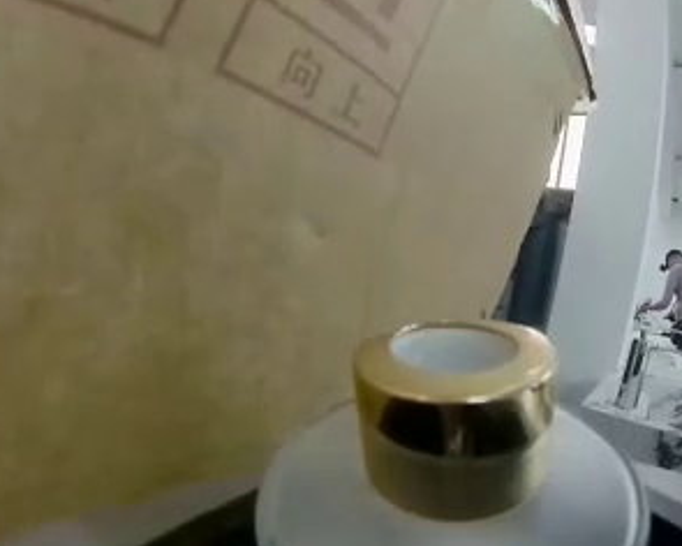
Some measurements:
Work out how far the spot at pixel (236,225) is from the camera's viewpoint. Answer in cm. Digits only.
8.7
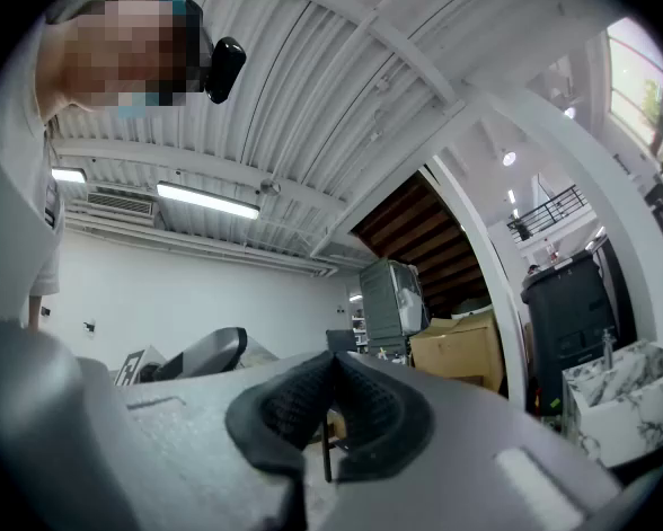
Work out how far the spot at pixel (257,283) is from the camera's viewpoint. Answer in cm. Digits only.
290.0
